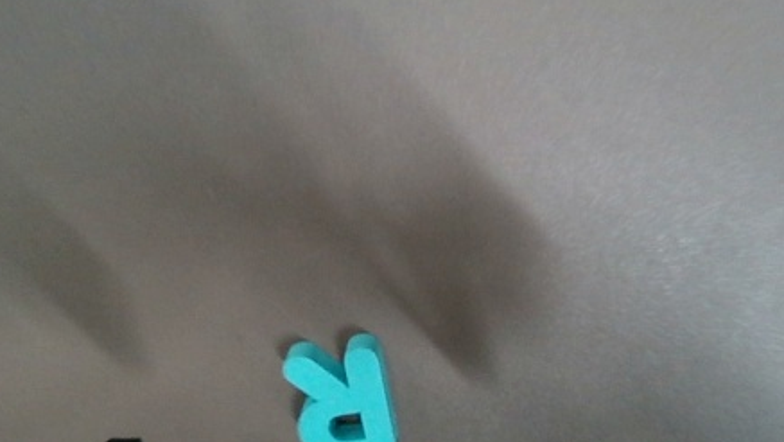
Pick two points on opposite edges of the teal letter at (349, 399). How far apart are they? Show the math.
Actual span ~ 2.3 cm
Opposite edges: (302, 409), (388, 391)
Apparent span = sqrt((388 - 302)**2 + (409 - 391)**2) = 88 px
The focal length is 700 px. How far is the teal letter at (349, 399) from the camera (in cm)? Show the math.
Depth = focal length * actual span / apparent span = 700 * 2.3 / 88 = 18.3 cm
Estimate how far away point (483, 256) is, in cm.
17.8
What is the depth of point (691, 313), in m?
0.179
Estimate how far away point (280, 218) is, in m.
0.178
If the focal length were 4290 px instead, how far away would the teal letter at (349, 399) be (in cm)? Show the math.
Depth = focal length * actual span / apparent span = 4290 * 2.3 / 88 = 112.1 cm
